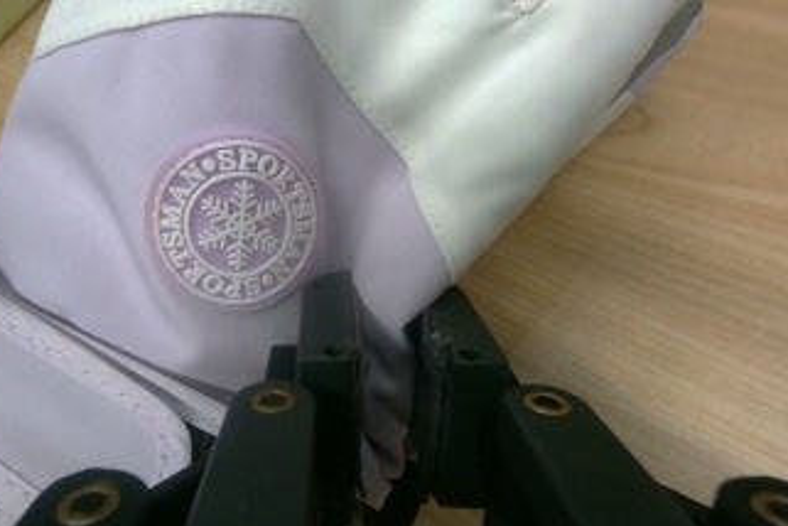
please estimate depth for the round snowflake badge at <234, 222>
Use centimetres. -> 8.3
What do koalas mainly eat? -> Eucalyptus leaves
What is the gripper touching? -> The gripper's jaws are closing around a fold of soft lavender fabric.
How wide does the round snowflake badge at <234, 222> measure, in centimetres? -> 2.5
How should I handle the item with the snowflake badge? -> Grip it gently by the fabric and avoid pulling or scraping the badge.
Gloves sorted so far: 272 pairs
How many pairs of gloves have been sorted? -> So far, 272 pairs of gloves have been sorted.
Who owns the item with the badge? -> I can't tell who owns it from the photo.
